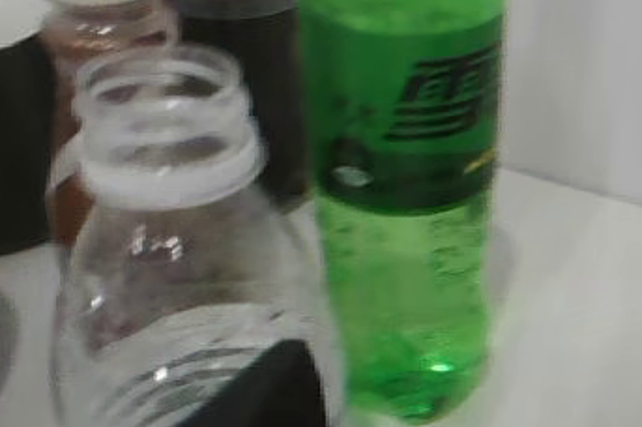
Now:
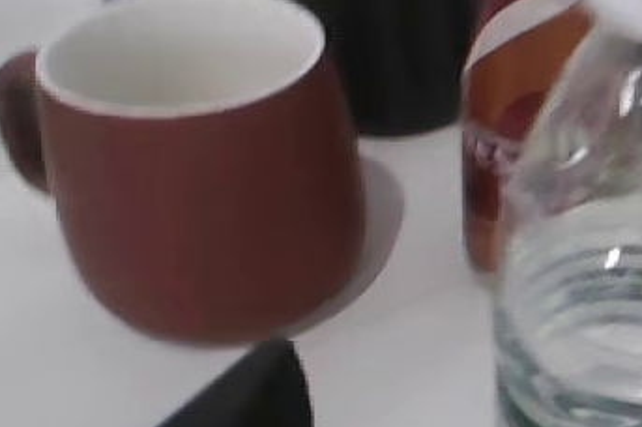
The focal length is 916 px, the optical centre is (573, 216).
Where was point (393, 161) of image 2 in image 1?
[5, 282]
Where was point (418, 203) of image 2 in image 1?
[33, 322]
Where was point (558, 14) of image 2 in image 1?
hidden
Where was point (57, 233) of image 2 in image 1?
out of view
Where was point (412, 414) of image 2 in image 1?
out of view
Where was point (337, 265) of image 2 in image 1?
out of view
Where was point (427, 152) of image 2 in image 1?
[41, 267]
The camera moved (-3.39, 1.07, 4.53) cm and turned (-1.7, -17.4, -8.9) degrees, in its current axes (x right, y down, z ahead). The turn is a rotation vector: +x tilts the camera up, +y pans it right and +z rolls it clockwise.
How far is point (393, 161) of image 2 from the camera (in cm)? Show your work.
In image 1: (5, 282)
Lens distortion: too large to triangulate
Estimated depth ≈ 37.1 cm
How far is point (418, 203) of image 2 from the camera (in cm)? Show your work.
In image 1: (33, 322)
Lens distortion: too large to triangulate
Estimated depth ≈ 34.8 cm
